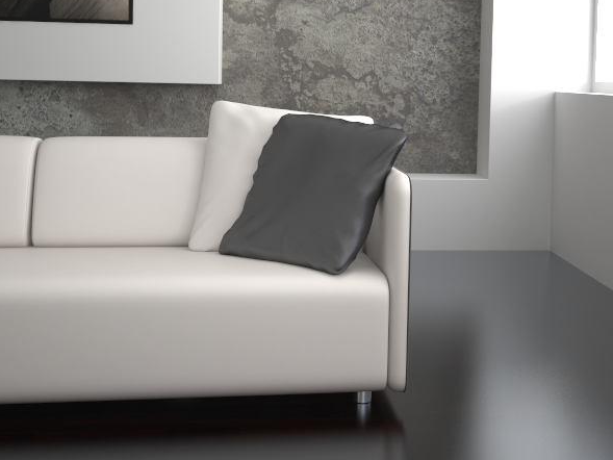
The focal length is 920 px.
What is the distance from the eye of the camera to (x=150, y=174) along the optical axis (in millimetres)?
3035

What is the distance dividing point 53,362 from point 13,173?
0.79 m

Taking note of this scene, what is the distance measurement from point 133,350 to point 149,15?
8.64 feet

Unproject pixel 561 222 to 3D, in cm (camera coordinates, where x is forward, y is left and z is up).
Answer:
(476, -134, 4)

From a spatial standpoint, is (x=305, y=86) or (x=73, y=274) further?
(x=305, y=86)

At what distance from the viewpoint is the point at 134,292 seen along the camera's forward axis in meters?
2.48

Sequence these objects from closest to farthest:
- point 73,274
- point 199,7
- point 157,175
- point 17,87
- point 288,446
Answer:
point 288,446, point 73,274, point 157,175, point 199,7, point 17,87

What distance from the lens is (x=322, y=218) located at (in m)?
2.64

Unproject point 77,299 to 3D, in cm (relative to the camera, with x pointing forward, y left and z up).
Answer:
(246, 59, -17)

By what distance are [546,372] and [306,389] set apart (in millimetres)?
856

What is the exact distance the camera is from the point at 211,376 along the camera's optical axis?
8.28 ft

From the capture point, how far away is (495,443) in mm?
2389

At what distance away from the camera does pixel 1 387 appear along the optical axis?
8.14 feet

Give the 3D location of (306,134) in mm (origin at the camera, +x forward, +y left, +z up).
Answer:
(2840, 0, 296)

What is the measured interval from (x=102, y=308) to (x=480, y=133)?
310 cm

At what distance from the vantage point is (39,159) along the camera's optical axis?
303cm

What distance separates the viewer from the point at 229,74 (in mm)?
5031

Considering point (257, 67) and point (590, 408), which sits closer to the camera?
point (590, 408)

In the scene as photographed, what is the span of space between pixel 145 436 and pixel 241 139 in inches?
39.2

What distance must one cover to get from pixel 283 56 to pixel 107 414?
2.85m

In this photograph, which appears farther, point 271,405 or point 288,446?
point 271,405

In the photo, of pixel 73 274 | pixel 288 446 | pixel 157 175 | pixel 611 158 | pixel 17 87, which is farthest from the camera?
pixel 17 87

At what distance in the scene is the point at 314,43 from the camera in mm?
5019
